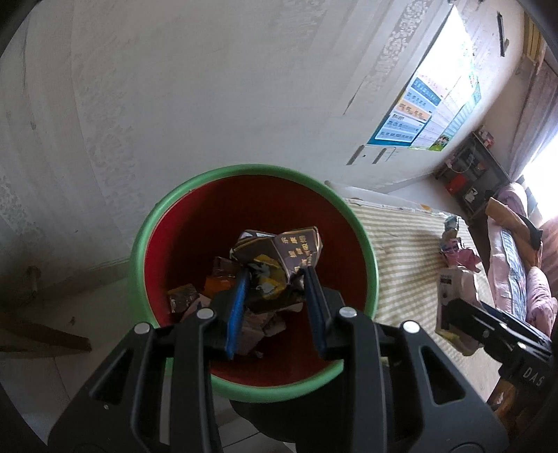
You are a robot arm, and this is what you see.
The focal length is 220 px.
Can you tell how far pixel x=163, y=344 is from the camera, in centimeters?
I'd estimate 6.3 centimeters.

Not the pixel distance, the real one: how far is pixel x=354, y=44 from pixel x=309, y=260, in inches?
Looks like 15.7 inches.

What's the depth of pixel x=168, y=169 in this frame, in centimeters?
Somewhere near 34.4 centimeters.

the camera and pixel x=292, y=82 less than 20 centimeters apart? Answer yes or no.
no

